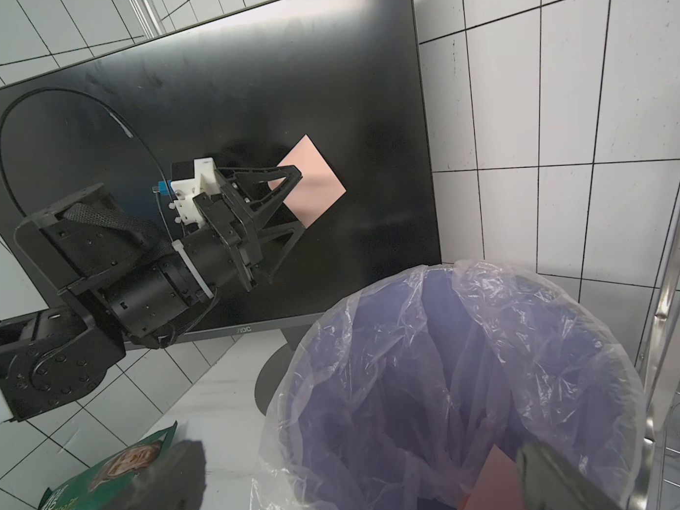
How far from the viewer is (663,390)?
0.753ft

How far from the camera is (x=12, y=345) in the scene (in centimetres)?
25.0

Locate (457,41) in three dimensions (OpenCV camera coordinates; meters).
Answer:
(0.143, -0.239, 0.396)

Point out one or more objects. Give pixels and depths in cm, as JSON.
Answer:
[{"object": "pink sticky note", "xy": [315, 181], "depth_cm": 40.8}, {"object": "blue bin", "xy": [413, 281], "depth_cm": 34.0}, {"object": "monitor", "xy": [210, 105], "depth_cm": 39.8}]

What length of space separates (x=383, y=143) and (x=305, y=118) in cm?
9.4

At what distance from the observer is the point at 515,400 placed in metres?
0.291

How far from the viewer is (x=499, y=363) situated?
31.6cm

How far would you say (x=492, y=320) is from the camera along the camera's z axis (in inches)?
11.59

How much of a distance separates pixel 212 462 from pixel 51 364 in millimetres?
403

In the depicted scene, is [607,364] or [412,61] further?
[412,61]

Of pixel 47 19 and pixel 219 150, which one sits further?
pixel 47 19

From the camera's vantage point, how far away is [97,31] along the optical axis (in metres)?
0.660

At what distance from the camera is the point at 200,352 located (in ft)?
2.756

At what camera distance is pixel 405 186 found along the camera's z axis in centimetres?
39.9

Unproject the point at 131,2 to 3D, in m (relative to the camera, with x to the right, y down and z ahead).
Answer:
(-0.404, -0.459, 0.695)

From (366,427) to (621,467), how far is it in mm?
244

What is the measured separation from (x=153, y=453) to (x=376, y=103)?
633mm

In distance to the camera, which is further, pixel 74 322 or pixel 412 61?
pixel 412 61
